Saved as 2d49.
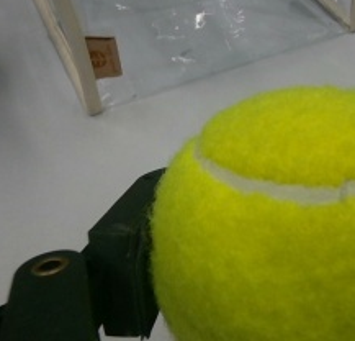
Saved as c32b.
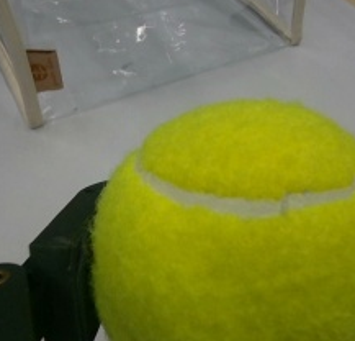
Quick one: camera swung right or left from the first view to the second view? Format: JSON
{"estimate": "right"}

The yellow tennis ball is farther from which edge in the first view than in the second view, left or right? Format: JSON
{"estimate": "left"}

